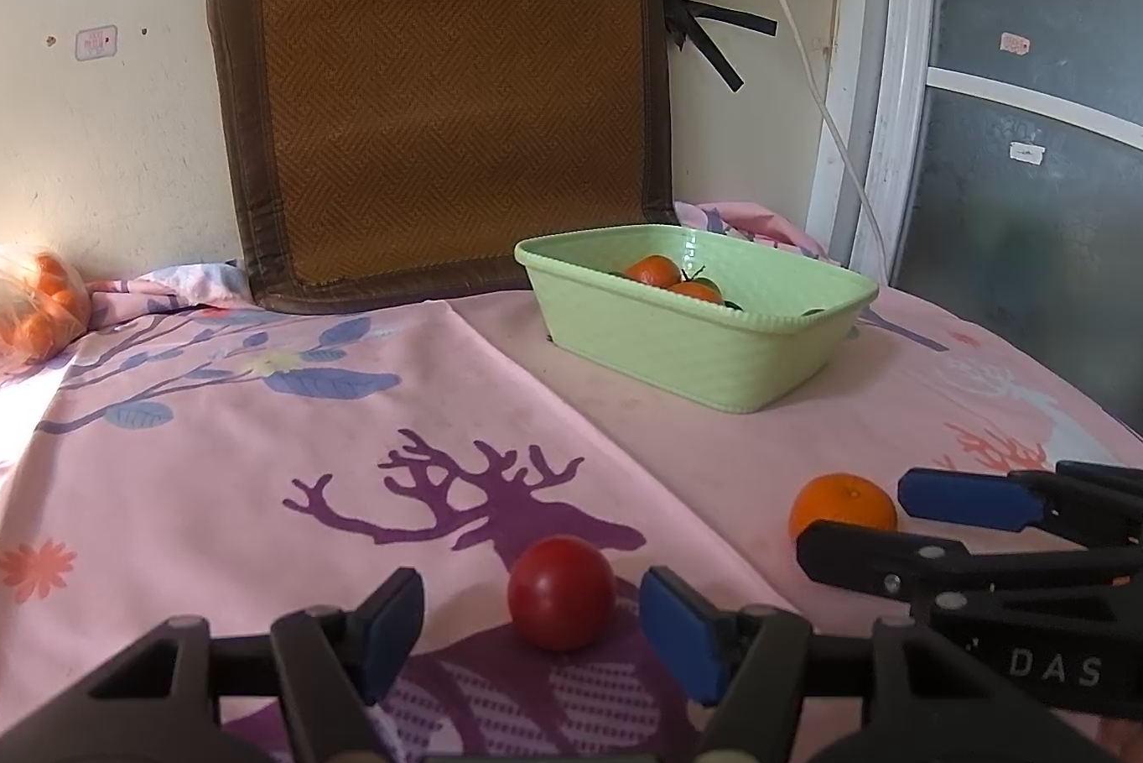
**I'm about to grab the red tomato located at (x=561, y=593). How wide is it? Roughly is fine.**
3 cm

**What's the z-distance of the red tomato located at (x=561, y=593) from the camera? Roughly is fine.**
15 cm

